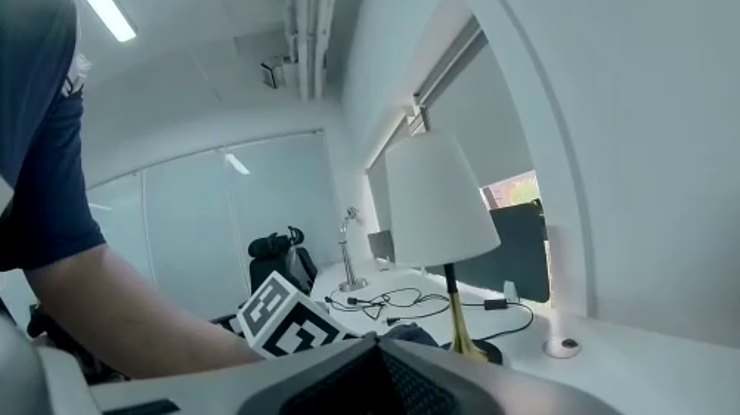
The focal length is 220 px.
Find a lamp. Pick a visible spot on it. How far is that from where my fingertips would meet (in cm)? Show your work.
Where the fingertips would meet: pixel (371, 338), depth ≈ 10.7 cm
Lamp: pixel (437, 203), depth ≈ 27.0 cm
Ahead = object depth − fingertip depth = 27.0 − 10.7 = 16.3 cm
Right of the fingertips ≈ 7.2 cm
Down from the fingertips ≈ -9.0 cm
Straight-line distance = √(ahead² + right² + down²) = √(16.3² + 7.2² + (-9.0)²) = 20.0 cm
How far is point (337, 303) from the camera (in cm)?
91.5
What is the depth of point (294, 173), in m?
2.390
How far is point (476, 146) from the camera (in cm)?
93.3
